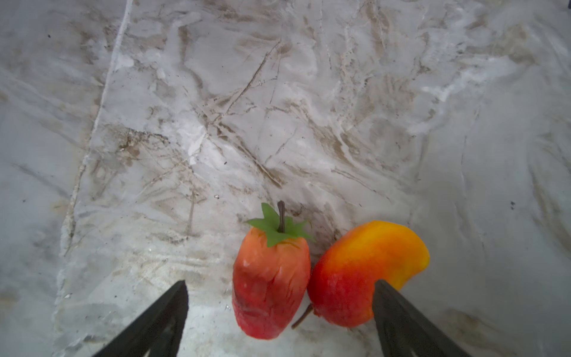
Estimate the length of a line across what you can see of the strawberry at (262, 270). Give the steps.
Actual span ≈ 4.4 cm
Edge pixels: (235, 261), (306, 287)
Apparent span = sqrt((306 - 235)^2 + (287 - 261)^2) = 76 px
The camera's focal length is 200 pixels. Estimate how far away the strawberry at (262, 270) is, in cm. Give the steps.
Depth = focal length * actual span / apparent span = 200 * 4.4 / 76 = 11.6 cm
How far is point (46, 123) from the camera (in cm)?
17.6
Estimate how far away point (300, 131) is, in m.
0.18
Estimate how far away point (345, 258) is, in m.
0.13
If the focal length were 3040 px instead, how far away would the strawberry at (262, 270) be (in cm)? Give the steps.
Depth = focal length * actual span / apparent span = 3040 * 4.4 / 76 = 176.0 cm
